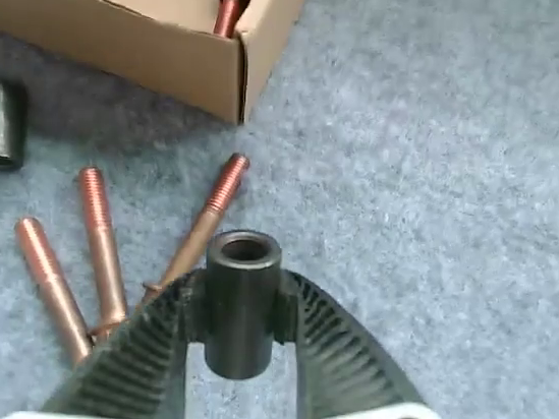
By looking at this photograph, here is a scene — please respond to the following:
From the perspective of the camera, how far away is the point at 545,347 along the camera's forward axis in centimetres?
19.9

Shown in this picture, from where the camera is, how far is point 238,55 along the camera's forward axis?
0.16 meters

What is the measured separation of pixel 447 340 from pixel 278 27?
0.15m

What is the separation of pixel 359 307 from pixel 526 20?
0.17m

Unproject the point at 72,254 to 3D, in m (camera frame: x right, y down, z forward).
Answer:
(-0.085, 0.018, 0.192)

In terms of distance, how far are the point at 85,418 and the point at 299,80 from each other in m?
0.18

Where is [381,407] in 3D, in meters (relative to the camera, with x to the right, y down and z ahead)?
(0.017, 0.034, 0.081)

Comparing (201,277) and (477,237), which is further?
(477,237)

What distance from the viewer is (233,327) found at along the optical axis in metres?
0.11

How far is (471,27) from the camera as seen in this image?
234 mm

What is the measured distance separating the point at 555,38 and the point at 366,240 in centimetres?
15.1

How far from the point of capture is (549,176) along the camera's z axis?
0.22 metres

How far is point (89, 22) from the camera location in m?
0.17

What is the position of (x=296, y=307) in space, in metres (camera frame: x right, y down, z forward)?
(0.004, 0.023, 0.111)

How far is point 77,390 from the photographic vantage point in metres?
0.08

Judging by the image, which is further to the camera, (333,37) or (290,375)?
(333,37)

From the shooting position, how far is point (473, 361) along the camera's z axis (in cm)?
19.5

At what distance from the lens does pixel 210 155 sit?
0.21 m

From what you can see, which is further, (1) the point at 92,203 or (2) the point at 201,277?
(1) the point at 92,203

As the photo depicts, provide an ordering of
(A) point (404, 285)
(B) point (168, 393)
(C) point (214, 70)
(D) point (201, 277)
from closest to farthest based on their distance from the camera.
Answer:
1. (B) point (168, 393)
2. (D) point (201, 277)
3. (C) point (214, 70)
4. (A) point (404, 285)

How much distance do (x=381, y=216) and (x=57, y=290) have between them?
5.36 inches

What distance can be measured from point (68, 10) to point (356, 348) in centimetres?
15.8

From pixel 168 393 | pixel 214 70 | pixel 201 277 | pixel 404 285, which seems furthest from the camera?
pixel 404 285
